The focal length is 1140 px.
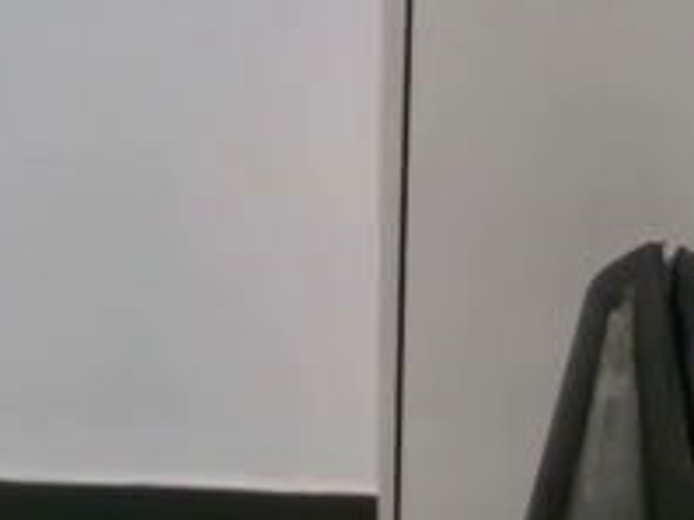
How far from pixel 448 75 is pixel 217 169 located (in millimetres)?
466

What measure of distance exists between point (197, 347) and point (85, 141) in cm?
23.3

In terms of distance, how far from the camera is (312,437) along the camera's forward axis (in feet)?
3.92

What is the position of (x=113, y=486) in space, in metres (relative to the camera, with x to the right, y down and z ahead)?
(-0.241, 0.241, 1.255)

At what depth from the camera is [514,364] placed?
0.69 meters

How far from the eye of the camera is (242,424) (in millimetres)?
1194

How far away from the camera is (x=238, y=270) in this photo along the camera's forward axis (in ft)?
3.52

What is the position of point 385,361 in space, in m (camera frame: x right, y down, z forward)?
(0.024, 0.061, 0.687)

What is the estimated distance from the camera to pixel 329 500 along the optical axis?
1.25 m

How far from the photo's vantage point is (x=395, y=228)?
626 millimetres

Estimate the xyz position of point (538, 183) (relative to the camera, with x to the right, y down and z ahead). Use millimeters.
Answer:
(102, -41, 604)

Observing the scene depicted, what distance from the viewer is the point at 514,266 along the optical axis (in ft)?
2.10

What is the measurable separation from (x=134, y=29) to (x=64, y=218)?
0.661 ft

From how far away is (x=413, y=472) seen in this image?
75.4cm

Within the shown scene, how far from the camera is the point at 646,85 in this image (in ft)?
1.85
